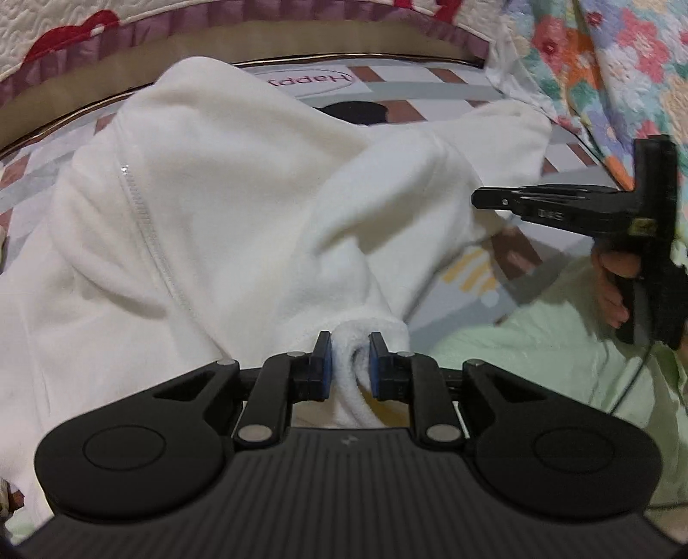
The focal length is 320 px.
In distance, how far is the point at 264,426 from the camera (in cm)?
6.1

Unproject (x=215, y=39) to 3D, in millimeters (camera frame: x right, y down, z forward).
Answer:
(-217, -370, 404)

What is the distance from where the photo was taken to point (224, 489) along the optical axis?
0.042 m

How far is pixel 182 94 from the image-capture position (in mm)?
210

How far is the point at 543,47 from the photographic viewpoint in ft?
1.763

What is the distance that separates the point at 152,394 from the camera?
6.5 cm

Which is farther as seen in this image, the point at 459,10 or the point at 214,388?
the point at 459,10

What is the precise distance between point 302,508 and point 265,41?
1.983ft

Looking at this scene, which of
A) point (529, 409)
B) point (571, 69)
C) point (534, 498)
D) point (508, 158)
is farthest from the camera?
point (571, 69)

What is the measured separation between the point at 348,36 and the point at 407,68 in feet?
0.437

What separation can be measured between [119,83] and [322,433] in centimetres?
59.8

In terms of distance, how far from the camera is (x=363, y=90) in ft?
1.546

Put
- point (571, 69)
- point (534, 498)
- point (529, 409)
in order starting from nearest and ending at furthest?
point (534, 498) → point (529, 409) → point (571, 69)

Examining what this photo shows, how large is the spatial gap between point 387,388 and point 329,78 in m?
0.516

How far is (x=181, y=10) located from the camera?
330 millimetres

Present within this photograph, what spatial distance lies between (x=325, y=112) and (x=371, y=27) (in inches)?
10.35

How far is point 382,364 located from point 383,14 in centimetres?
62.9

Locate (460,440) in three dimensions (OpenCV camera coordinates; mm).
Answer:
(23, 36, 56)

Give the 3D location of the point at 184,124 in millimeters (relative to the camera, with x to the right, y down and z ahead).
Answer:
(-125, -107, 209)

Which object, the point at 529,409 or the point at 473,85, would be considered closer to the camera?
the point at 529,409

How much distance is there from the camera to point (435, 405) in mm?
69

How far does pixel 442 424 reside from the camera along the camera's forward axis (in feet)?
0.201
